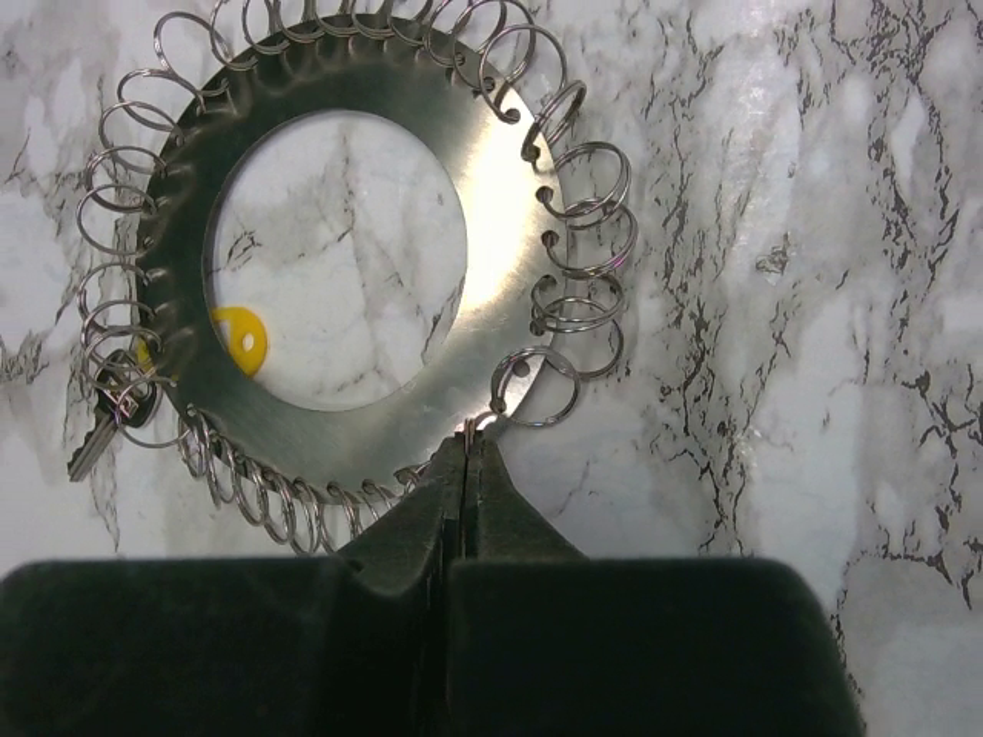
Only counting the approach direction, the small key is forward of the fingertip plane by 39 millimeters.
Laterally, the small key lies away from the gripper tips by 113 millimeters left.
